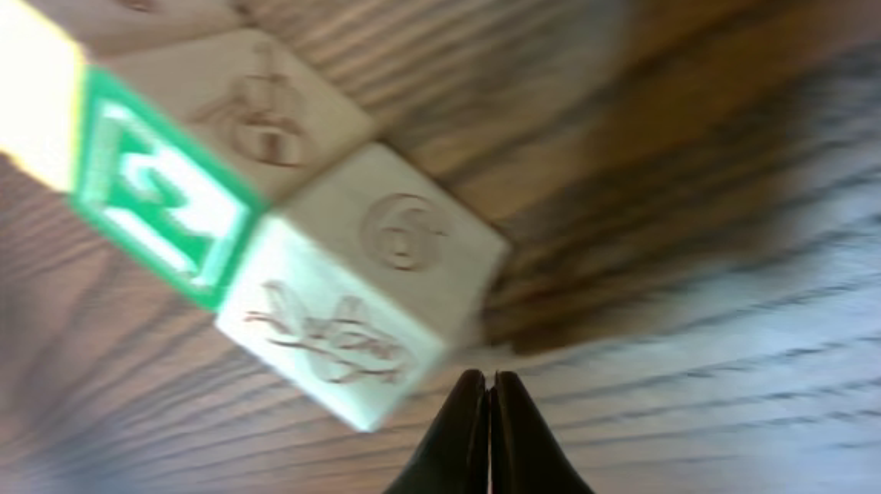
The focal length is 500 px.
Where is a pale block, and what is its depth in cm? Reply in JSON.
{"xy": [373, 256], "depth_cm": 7.2}
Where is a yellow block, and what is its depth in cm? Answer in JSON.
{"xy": [42, 59], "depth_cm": 6.7}
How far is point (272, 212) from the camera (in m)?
0.07
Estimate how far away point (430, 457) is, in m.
0.06
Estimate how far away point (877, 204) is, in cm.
6.9
